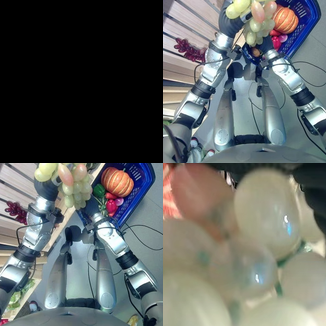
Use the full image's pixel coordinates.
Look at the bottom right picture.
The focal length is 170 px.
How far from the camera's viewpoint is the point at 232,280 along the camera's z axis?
0.06 metres

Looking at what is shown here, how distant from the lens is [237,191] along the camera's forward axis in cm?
6.5

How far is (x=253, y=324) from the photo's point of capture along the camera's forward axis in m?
0.06

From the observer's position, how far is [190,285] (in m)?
0.06

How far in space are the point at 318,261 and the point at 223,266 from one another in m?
0.04

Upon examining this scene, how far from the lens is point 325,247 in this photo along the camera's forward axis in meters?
0.07

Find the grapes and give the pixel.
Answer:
(260, 214)

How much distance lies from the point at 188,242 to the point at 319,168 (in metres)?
0.05

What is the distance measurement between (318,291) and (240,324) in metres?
0.03

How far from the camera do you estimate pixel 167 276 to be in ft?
0.21

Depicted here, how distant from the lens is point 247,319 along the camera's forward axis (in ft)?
0.20

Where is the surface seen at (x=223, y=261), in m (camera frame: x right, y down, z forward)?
(-0.008, 0.007, 0.065)

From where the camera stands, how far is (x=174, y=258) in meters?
0.07

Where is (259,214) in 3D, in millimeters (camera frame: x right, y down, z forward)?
(5, -10, 62)

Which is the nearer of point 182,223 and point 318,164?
point 318,164

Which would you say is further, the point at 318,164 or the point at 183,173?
the point at 183,173

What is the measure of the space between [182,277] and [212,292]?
0.01m
